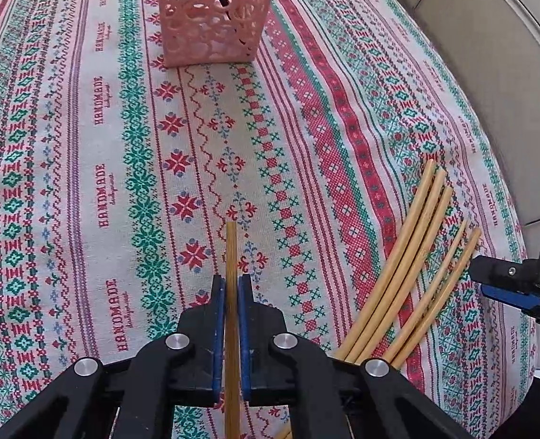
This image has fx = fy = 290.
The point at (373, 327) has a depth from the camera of 16.5cm.
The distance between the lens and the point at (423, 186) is 20.0cm.
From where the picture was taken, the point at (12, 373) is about 10.6cm away.
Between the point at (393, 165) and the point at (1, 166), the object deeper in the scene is the point at (393, 165).
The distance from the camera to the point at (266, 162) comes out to 18.1cm.
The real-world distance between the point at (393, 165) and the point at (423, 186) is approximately 3.0cm.
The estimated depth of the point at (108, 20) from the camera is 18.0cm.
